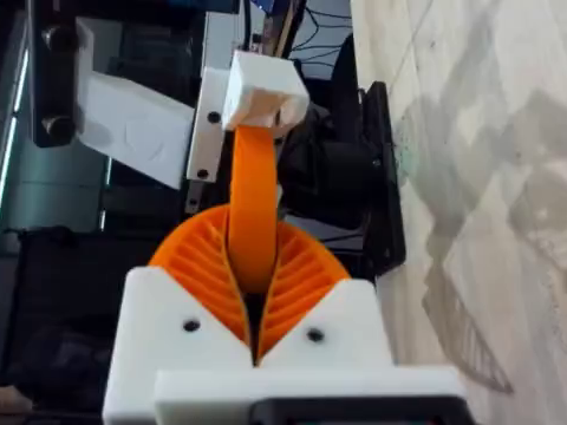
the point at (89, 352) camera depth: 0.751 m
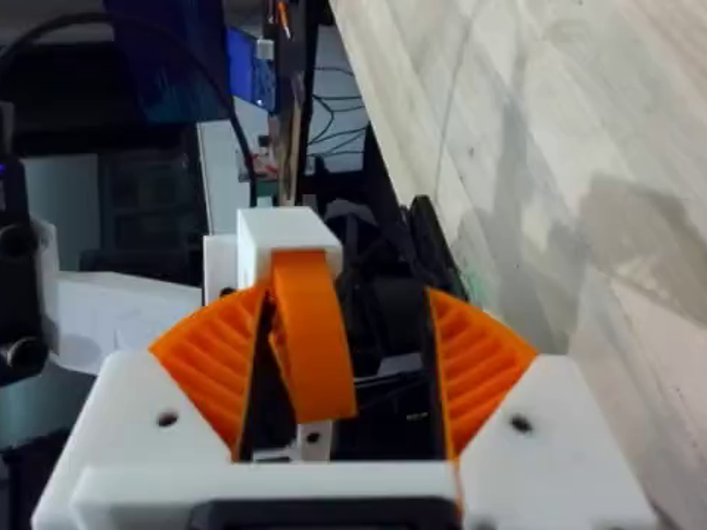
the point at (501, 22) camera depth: 0.323 m
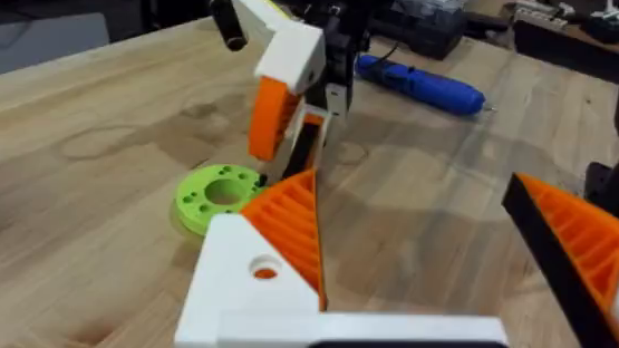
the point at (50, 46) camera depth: 1.409 m
